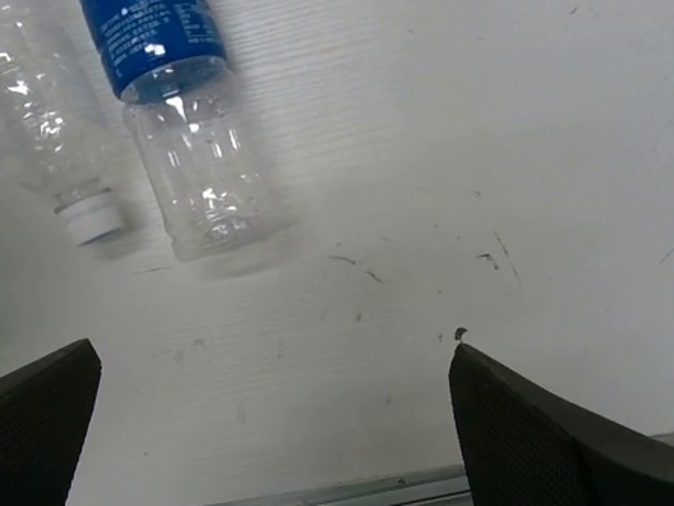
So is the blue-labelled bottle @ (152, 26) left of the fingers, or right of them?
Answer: My answer: left.
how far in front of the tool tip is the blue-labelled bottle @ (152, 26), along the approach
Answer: Around 19.5 cm forward.
